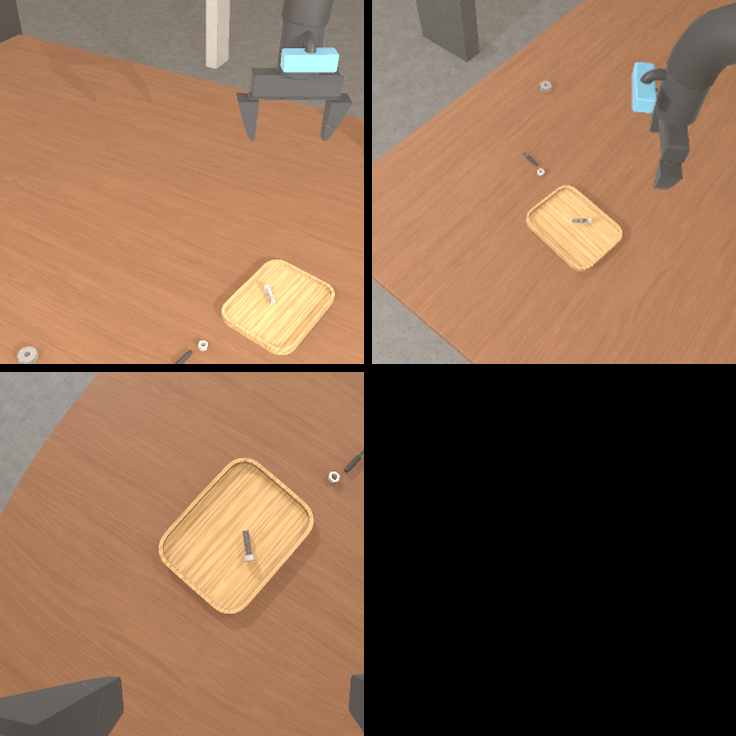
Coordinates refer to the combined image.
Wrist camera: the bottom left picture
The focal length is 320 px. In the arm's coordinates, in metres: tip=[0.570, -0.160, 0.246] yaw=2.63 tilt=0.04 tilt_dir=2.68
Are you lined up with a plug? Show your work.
Plug: at (354, 461)
Spot straight below the gripper: (227, 623)
Offset right in the image ≈ 0.163 m
Offset up in the image ≈ 0.200 m
Image right, in the arm's axes = (cos(yaw), sin(yaw)) = (cos(2.63), sin(2.63)) = (-0.872, 0.490)
Image up, in the arm's axes = (-sin(yaw), cos(yaw)) = (-0.490, -0.872)
Move = offset right × image right + offset up × image up = 0.163 × (-0.872, 0.490) + 0.200 × (-0.490, -0.872) = (-0.240, -0.095) m
New position = tip + move = (0.570, -0.160) + (-0.240, -0.095) = (0.330, -0.255) m
Length of the move = √((-0.240)² + (-0.095)²) = 0.258 m
Lined up (within 0.02 m)? 0.258 ≥ 0.02, so no
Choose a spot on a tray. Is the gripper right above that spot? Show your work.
Tray: at (219, 535)
Spot straight below the gripper: (227, 623)
Offset right in the image ≈ -0.009 m
Offset up in the image ≈ 0.103 m
Image right, in the arm's axes = (cos(yaw), sin(yaw)) = (cos(2.63), sin(2.63)) = (-0.872, 0.490)
Image up, in the arm's axes = (-sin(yaw), cos(yaw)) = (-0.490, -0.872)
Move = offset right × image right + offset up × image up = -0.009 × (-0.872, 0.490) + 0.103 × (-0.490, -0.872) = (-0.043, -0.094) m
New position = tip + move = (0.570, -0.160) + (-0.043, -0.094) = (0.527, -0.254) m
Length of the move = √((-0.043)² + (-0.094)²) = 0.103 m
Lined up (within 0.02 m)? 0.103 ≥ 0.02, so no
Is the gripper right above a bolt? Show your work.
Bolt: at (248, 546)
Spot straight below the gripper: (227, 623)
Offset right in the image ≈ 0.024 m
Offset up in the image ≈ 0.088 m
Image right, in the arm's axes = (cos(yaw), sin(yaw)) = (cos(2.63), sin(2.63)) = (-0.872, 0.490)
Image up, in the arm's axes = (-sin(yaw), cos(yaw)) = (-0.490, -0.872)
Move = offset right × image right + offset up × image up = 0.024 × (-0.872, 0.490) + 0.088 × (-0.490, -0.872) = (-0.064, -0.065) m
New position = tip + move = (0.570, -0.160) + (-0.064, -0.065) = (0.506, -0.225) m
Length of the move = √((-0.064)² + (-0.065)²) = 0.091 m
Lined up (within 0.02 m)? 0.091 ≥ 0.02, so no
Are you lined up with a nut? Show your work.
Nut: at (332, 480)
Spot straight below the gripper: (227, 623)
Offset right in the image ≈ 0.130 m
Offset up in the image ≈ 0.173 m
Image right, in the arm's axes = (cos(yaw), sin(yaw)) = (cos(2.63), sin(2.63)) = (-0.872, 0.490)
Image up, in the arm's axes = (-sin(yaw), cos(yaw)) = (-0.490, -0.872)
Move = offset right × image right + offset up × image up = 0.130 × (-0.872, 0.490) + 0.173 × (-0.490, -0.872) = (-0.198, -0.087) m
New position = tip + move = (0.570, -0.160) + (-0.198, -0.087) = (0.372, -0.247) m
Length of the move = √((-0.198)² + (-0.087)²) = 0.216 m
Lined up (within 0.02 m)? 0.216 ≥ 0.02, so no
